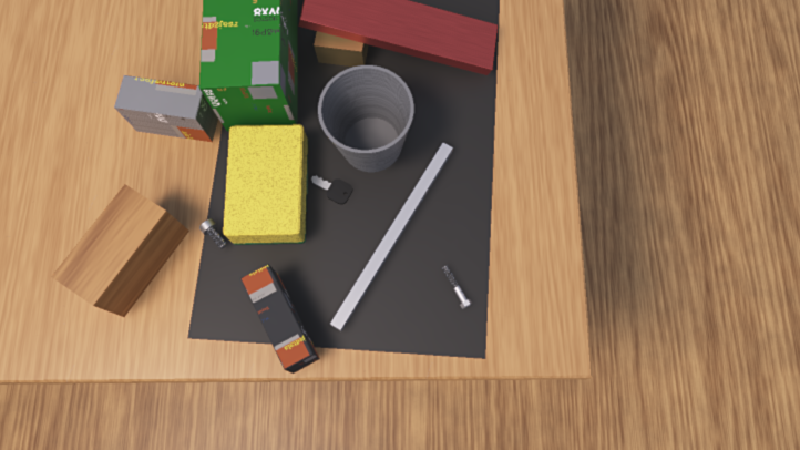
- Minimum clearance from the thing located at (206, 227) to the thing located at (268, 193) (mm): 5
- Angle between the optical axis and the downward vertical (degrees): 15
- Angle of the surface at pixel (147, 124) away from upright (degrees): 0
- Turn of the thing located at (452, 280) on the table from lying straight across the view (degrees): 61
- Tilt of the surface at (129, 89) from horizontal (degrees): 0
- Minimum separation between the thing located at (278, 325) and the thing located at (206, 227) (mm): 47
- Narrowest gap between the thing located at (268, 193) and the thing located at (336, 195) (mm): 4
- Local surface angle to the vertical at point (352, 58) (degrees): 0
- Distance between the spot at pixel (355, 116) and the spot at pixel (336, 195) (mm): 81
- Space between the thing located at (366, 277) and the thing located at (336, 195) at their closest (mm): 52
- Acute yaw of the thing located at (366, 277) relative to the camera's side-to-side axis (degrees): 59
